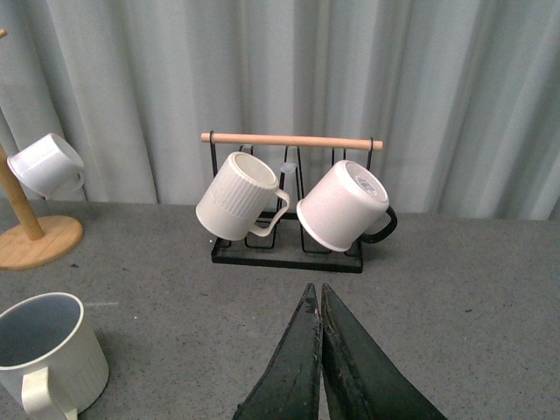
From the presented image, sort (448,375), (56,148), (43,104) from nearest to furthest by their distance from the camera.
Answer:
(448,375) → (56,148) → (43,104)

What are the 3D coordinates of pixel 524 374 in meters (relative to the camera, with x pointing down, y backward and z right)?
(0.171, -0.370, 0.261)

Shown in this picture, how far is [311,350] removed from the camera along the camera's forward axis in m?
0.072

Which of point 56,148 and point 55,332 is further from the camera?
point 56,148

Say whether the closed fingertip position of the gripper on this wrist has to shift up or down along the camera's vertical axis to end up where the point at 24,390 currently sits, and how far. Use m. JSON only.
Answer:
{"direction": "down", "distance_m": 0.113}

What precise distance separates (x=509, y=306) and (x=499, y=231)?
19.3 centimetres

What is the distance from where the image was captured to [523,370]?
373 mm

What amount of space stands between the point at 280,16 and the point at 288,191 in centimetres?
24.8

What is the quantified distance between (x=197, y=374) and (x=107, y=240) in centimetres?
31.1

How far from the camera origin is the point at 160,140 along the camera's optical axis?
2.009 ft

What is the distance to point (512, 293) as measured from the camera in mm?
470

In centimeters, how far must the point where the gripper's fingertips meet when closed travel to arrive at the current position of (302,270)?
41.5

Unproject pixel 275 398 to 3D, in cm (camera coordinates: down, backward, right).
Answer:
(3.2, -6.0, -0.1)

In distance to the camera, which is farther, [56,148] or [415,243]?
[415,243]

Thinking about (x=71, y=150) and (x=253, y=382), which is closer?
(x=253, y=382)

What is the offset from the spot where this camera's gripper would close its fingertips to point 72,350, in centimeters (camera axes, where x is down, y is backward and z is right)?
(9.3, -19.2, -18.4)

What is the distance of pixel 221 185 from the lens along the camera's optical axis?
0.443 metres

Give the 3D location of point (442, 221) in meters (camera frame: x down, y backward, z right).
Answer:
(0.014, -0.627, 0.292)

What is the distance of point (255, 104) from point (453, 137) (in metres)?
0.341

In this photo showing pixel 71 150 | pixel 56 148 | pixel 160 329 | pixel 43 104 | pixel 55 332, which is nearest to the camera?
pixel 55 332

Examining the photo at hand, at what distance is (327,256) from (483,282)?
0.729ft

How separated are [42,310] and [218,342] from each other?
18.1 cm

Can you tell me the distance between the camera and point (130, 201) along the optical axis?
672 millimetres

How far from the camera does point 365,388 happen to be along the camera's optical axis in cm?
6.2

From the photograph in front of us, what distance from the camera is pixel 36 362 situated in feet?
0.885

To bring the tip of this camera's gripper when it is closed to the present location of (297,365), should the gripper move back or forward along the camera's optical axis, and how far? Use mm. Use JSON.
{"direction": "back", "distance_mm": 33}

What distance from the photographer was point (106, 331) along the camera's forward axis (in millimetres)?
416
